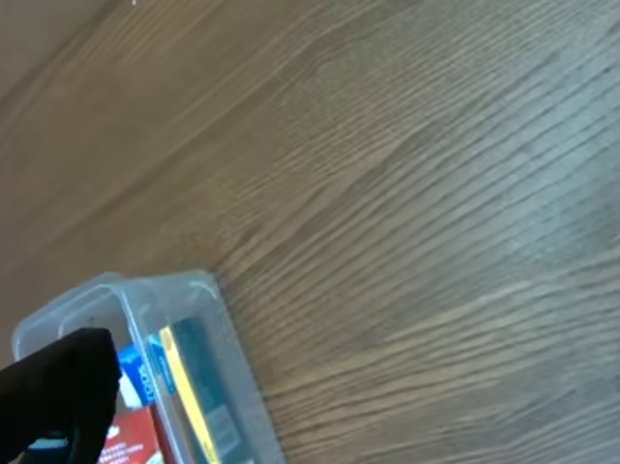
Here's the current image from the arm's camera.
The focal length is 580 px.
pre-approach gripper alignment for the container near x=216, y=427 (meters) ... 0.127 left; 0.300 down
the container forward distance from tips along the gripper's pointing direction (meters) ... 0.234
